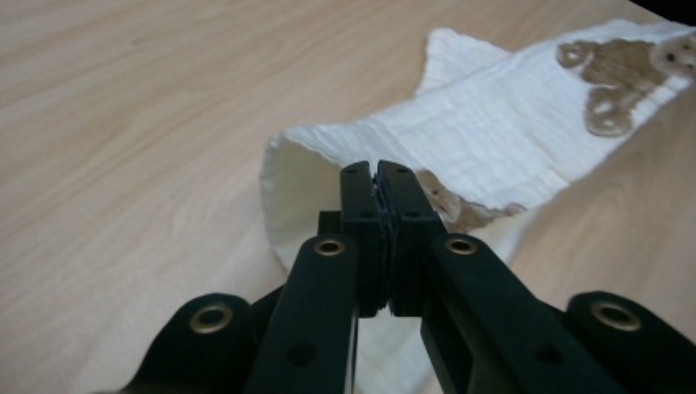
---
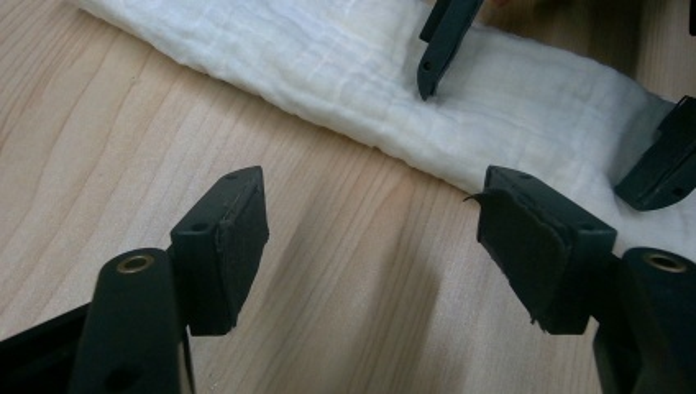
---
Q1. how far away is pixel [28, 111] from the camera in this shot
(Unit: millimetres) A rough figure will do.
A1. 130 millimetres

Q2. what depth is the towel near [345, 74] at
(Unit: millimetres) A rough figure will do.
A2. 134 millimetres

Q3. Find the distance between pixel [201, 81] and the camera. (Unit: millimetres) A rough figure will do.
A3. 141 millimetres

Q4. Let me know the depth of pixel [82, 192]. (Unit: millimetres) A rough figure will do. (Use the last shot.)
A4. 120 millimetres

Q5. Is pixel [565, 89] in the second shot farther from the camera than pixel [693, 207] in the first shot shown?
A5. no

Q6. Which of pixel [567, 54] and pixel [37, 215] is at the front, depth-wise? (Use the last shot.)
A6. pixel [37, 215]

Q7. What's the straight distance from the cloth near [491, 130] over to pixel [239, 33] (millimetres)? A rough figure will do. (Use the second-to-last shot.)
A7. 193 millimetres

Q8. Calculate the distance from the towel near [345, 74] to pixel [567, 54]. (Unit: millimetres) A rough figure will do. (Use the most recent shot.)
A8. 88 millimetres

